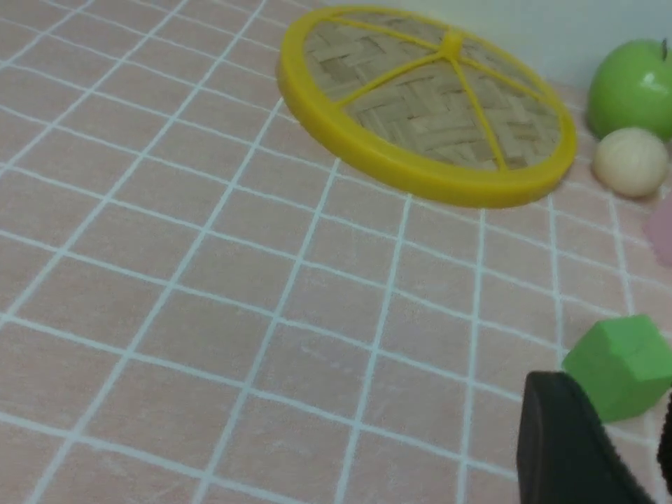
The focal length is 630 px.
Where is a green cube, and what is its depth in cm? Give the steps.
Position in the image: (619, 362)
Endpoints: (593, 325), (653, 406)
Size in pixels = sqrt((653 - 593)^2 + (406 - 325)^2) = 101 px
True size ≈ 4.6 cm
Depth = focal length * true size / size in pixels = 630 * 4.6 / 101 = 28.7 cm
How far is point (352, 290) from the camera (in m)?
0.295
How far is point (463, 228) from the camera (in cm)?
35.9
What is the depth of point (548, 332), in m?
0.323
